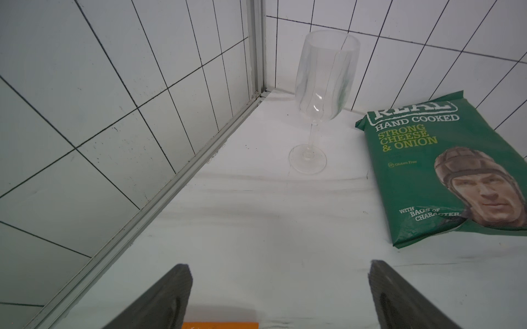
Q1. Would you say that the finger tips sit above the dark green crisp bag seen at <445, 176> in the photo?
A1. no

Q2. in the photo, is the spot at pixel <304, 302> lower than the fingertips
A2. yes

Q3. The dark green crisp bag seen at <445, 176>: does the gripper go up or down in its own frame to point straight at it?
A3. down

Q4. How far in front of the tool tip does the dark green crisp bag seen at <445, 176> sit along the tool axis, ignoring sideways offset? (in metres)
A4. ~0.150m

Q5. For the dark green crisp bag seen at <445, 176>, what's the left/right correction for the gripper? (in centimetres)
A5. 23.3cm right

